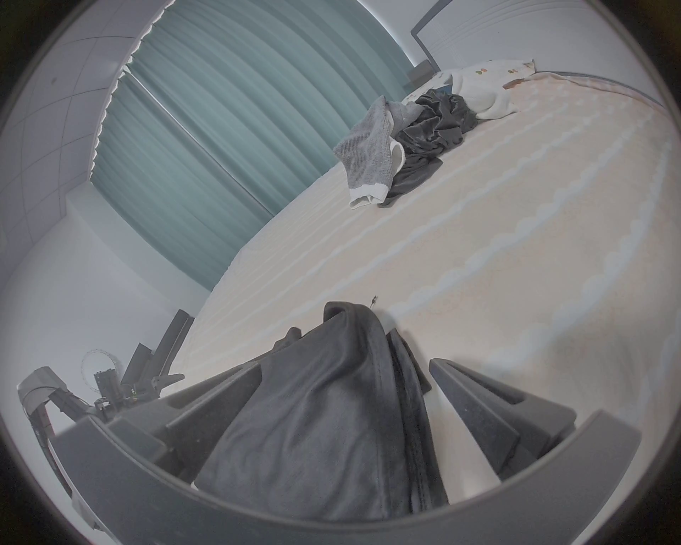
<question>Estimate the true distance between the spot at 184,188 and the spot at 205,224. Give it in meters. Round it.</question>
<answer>~0.43 m</answer>
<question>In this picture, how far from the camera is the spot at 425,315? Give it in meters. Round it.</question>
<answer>~0.13 m</answer>
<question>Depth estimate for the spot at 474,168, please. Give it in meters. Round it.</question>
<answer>~0.20 m</answer>
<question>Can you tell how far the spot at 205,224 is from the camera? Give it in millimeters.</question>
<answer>~1646 mm</answer>
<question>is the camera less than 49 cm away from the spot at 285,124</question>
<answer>nope</answer>
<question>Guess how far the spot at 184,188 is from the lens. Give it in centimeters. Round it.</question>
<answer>~137 cm</answer>
